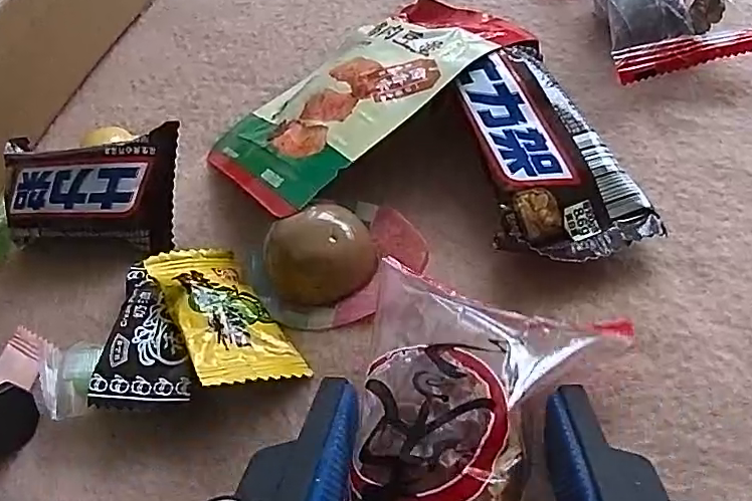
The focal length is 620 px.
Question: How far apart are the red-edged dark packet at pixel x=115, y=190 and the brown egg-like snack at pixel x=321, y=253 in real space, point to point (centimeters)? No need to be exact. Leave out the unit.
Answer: 7

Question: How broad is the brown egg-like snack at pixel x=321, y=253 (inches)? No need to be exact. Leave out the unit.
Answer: 1

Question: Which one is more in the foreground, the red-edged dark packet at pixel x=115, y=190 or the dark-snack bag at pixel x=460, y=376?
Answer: dark-snack bag

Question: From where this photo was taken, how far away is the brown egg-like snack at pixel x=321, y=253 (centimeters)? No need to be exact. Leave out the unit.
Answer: 15

